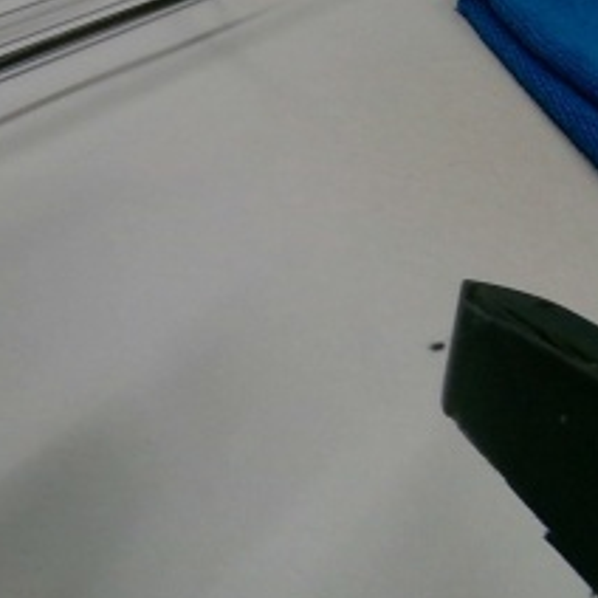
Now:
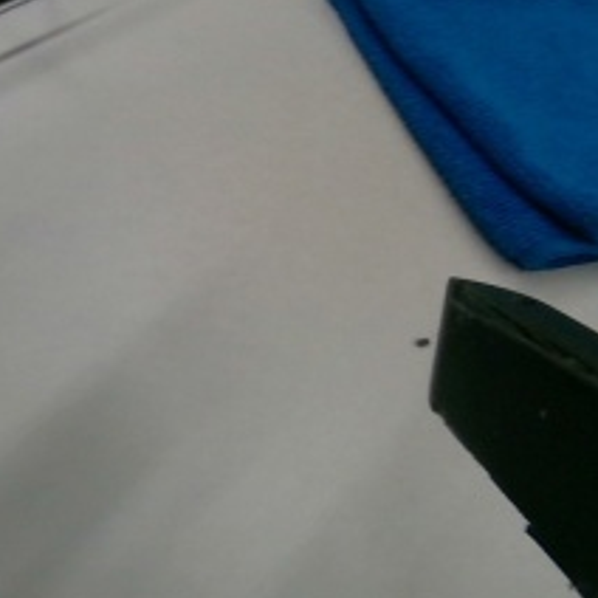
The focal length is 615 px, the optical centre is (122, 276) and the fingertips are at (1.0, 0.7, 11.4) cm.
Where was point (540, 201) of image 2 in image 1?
out of view
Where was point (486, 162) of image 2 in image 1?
out of view
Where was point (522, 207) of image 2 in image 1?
out of view
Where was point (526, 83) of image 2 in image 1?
out of view
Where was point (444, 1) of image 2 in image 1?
[571, 8]
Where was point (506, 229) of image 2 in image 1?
out of view
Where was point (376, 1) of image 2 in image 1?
[510, 6]
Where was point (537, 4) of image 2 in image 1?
out of view
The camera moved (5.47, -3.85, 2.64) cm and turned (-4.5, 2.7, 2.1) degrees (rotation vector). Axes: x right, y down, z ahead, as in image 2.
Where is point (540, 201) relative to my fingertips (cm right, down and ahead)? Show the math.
Same point in image 1: out of view, so can't triangulate
Depth ≈ 19.2 cm
Right of the camera ≈ 13.2 cm
Down from the camera ≈ -2.4 cm
From the fingertips = (right, down, depth) - fingertips = (13.2, -2.4, 19.2) - (1.0, 0.7, 11.4) = (12.2, -3.1, 7.8) cm
If I closed now, would that point be between the fingertips? no
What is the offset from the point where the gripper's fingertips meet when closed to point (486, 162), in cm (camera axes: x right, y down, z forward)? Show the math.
Same point in image 1: out of view, so can't triangulate
Depth ≈ 20.4 cm
Right of the camera ≈ 12.2 cm
Down from the camera ≈ -3.9 cm
From the fingertips = (right, down, depth) - fingertips = (12.2, -3.9, 20.4) - (1.0, 0.7, 11.4) = (11.2, -4.6, 9.0) cm
If I closed now, would that point be between the fingertips? no
